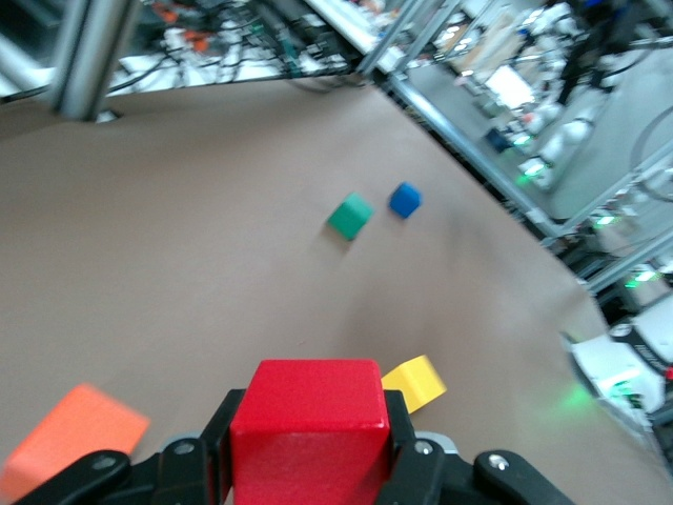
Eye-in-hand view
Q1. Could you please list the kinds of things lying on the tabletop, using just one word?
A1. Blocks

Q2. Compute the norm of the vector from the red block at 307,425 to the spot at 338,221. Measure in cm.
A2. 53.3

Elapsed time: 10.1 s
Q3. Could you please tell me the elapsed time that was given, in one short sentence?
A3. The elapsed time is 10.1 s.

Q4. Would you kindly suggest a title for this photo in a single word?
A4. Robotics

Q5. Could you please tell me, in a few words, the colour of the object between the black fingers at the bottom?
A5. Bright red

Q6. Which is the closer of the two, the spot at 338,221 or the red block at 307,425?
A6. red block at 307,425

